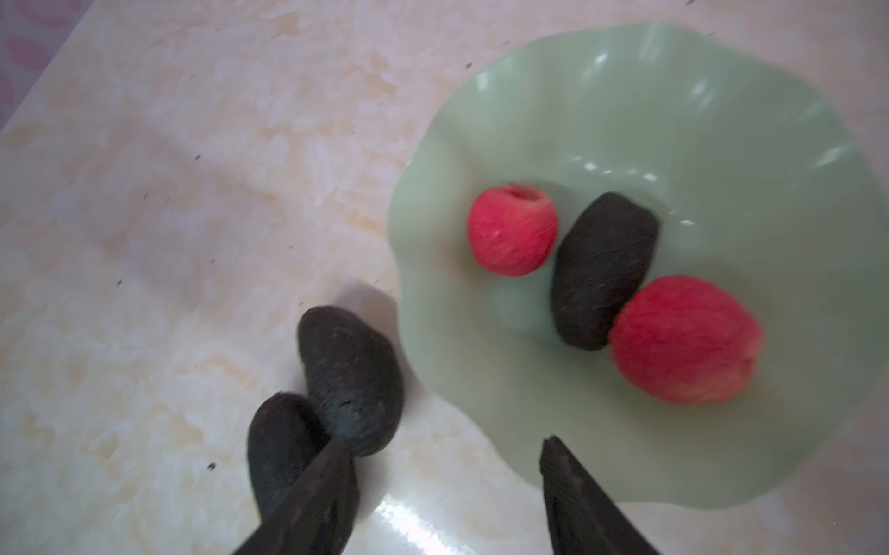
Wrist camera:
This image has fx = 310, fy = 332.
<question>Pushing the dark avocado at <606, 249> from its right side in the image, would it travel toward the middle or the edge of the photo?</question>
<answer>The middle.</answer>
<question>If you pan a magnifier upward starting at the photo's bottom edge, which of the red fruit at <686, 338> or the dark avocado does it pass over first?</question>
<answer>The red fruit.</answer>
